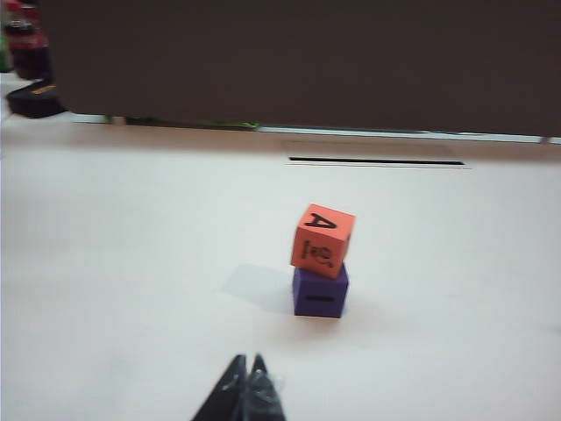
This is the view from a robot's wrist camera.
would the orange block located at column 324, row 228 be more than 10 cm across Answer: no
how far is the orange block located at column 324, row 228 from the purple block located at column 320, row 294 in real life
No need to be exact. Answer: about 7 cm
